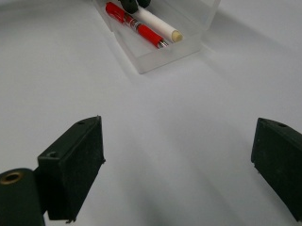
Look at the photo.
Operator: Give the 3D distance separating the box at [165, 53] and the point at [178, 107].
A: 29 mm
B: 8 mm
C: 15 mm
D: 57 mm
Robot: D
Operator: Give the 3D distance separating the point at [140, 35] and the point at [6, 39].
A: 600 mm
B: 186 mm
C: 334 mm
Robot: B
Operator: Give the 3D distance separating the point at [229, 183] and the point at [72, 134].
A: 193 mm
B: 385 mm
C: 48 mm
D: 97 mm
Robot: D
Operator: Give the 3D distance separating the point at [78, 18] and the point at [287, 10].
A: 259 mm
B: 150 mm
Robot: A
Operator: Tell me if the box at [165, 53] is nearer to the camera than 280 mm.
A: No
B: Yes
Robot: B
